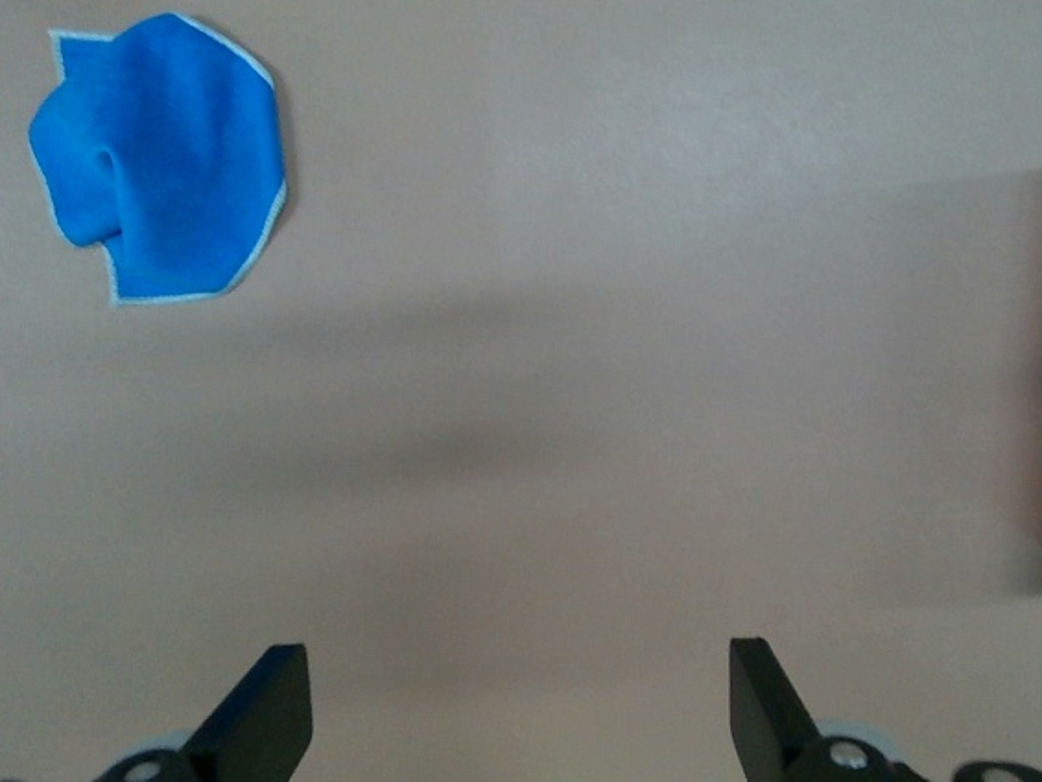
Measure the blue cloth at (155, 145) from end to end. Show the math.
Real span ≈ 18.6 cm
Edges: (139, 23), (176, 299)
Span in pixels = √((176 − 139)² + (299 − 23)²) = 278 px
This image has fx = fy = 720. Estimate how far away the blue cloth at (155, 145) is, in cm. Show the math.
Depth = focal length × real span / span in pixels = 720 × 18.6 / 278 = 48.2 cm
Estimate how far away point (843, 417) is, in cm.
54.5
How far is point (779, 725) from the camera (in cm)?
11.5
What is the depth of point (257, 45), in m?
0.495
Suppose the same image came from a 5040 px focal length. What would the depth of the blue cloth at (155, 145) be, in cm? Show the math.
Depth = focal length × real span / span in pixels = 5040 × 18.6 / 278 = 337.2 cm
